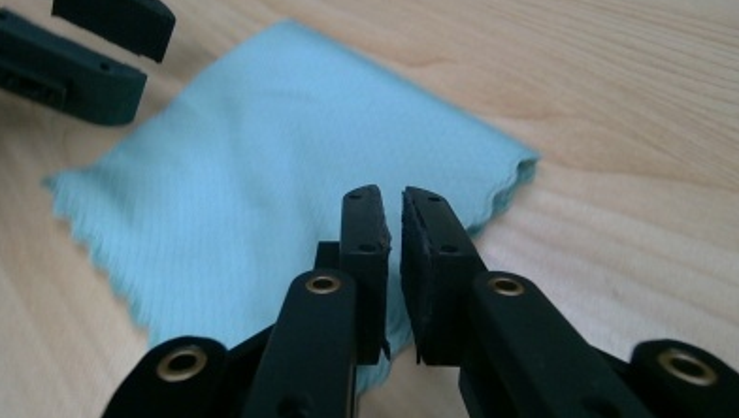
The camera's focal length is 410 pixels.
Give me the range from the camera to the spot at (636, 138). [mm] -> Approximately 142 millimeters.
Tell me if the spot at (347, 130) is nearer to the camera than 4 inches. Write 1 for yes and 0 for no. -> 0
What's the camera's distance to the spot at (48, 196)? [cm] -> Approximately 15.3 centimeters.
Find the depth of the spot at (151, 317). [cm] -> Approximately 11.8 centimeters.
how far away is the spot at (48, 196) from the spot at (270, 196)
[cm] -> Approximately 9.6 centimeters.
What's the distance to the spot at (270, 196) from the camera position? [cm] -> Approximately 12.8 centimeters.
